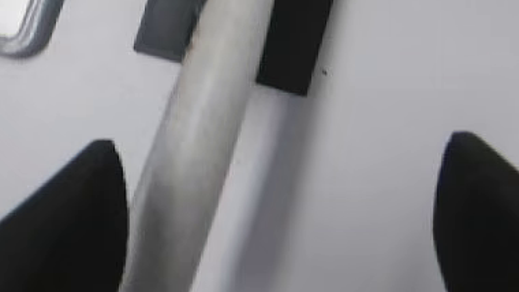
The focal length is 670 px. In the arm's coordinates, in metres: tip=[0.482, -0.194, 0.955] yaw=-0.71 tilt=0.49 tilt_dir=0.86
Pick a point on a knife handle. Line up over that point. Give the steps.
Knife handle: at (201, 160)
Going straight down, the gripper lands at: (279, 134)
Error right in the picture ≈ -0.018 m
Error up in the picture ≈ 0.003 m
Picture right, in the arm's axes = (cos(yaw), sin(yaw)) = (cos(-0.71), sin(-0.71)) = (0.758, -0.652)
Picture up, in the arm's axes = (-sin(yaw), cos(yaw)) = (0.652, 0.758)
Move = error right · picture right + error up · picture up = -0.018 · (0.758, -0.652) + 0.003 · (0.652, 0.758) = (-0.012, 0.014) m
Target = tip + move = (0.482, -0.194) + (-0.012, 0.014) = (0.470, -0.180) m
Distance to move = √((-0.012)² + 0.014²) = 0.018 m
Lined up before the move (within 0.02 m)? 0.018 < 0.02, so yes
